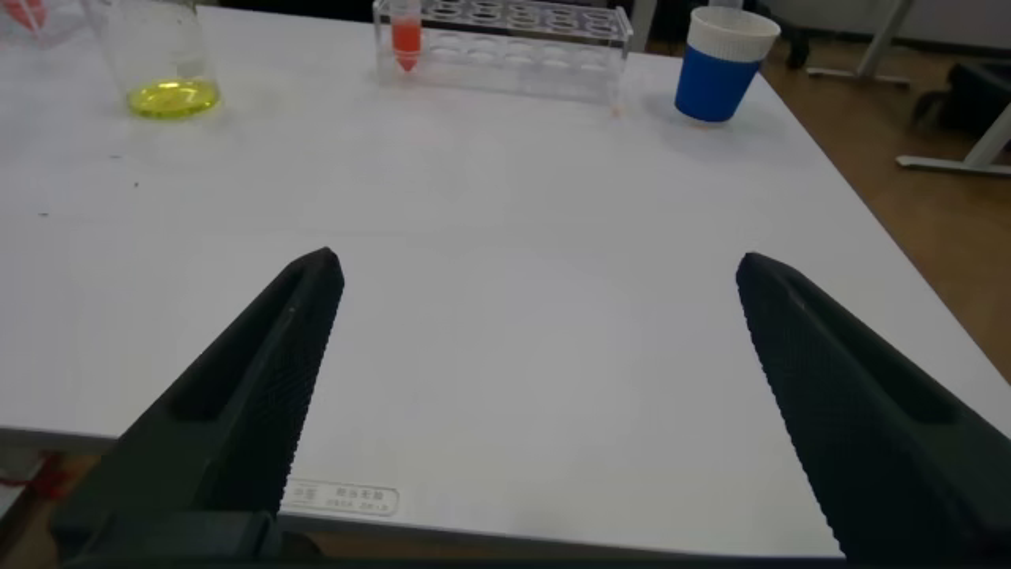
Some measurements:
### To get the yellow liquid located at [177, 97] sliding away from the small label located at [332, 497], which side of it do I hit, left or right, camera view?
Right.

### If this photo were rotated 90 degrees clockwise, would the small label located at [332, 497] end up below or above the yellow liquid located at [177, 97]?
Below.

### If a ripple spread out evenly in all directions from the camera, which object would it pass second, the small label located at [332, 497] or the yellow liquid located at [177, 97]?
The yellow liquid.

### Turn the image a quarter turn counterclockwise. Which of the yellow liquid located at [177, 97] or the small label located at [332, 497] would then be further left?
The yellow liquid.

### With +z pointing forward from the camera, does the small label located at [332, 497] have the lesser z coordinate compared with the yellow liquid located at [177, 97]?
Yes.

